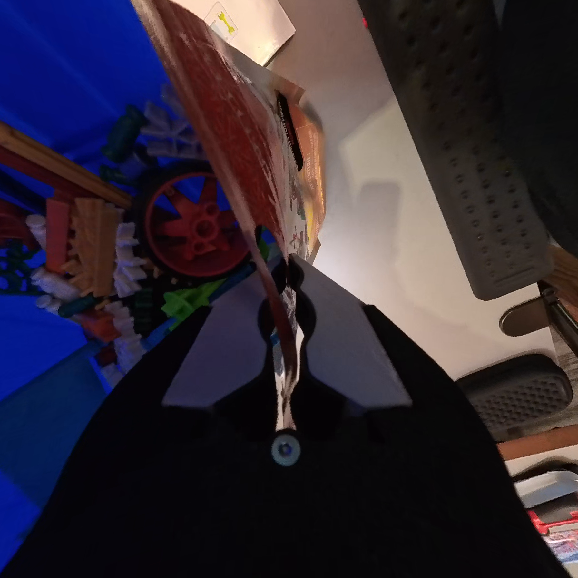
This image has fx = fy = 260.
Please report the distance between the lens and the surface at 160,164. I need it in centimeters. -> 11.1 centimeters
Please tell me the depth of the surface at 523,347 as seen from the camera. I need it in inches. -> 17.5 inches
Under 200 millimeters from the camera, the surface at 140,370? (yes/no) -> yes
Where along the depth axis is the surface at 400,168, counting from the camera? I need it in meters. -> 0.321 meters
